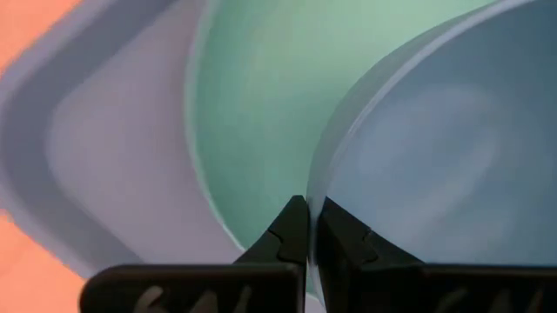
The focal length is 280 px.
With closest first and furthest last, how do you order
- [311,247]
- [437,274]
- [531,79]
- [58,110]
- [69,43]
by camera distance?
1. [437,274]
2. [311,247]
3. [531,79]
4. [69,43]
5. [58,110]

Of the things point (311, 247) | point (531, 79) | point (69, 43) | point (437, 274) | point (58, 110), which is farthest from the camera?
point (58, 110)

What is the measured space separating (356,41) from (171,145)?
0.139m

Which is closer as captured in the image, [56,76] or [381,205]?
[381,205]

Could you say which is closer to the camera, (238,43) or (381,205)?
(381,205)

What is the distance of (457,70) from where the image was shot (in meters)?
0.110

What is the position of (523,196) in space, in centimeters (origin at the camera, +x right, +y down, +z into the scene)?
(11.4, 1.8, 13.1)

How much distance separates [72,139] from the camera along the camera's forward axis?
173 mm

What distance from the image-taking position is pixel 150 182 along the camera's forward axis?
18.3 centimetres

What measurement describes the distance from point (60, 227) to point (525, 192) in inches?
10.26

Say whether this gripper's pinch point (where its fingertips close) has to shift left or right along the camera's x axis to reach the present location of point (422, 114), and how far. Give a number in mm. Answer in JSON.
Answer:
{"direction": "right", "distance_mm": 50}

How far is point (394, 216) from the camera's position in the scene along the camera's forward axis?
13.4cm

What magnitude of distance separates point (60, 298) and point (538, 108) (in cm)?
29.2

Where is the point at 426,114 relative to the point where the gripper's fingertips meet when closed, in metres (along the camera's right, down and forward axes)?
(0.052, -0.037, 0.011)

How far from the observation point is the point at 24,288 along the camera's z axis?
0.607 ft

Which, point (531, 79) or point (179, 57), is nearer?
point (531, 79)

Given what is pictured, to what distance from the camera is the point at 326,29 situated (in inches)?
7.13

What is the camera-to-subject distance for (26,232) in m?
0.172

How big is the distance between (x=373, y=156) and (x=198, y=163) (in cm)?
11.4

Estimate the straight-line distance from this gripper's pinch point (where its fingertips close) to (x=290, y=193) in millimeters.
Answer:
87

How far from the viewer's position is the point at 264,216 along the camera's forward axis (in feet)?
0.642

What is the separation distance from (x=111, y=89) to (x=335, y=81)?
0.142 meters

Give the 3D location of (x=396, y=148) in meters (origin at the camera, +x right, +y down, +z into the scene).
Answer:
(0.051, -0.004, 0.124)

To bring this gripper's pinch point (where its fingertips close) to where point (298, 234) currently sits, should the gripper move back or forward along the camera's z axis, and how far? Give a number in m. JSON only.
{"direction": "back", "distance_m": 0.037}

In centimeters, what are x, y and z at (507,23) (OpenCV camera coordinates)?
(7.9, -4.7, 9.7)

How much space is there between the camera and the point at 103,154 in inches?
6.96

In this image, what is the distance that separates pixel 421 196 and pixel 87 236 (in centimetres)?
20.1
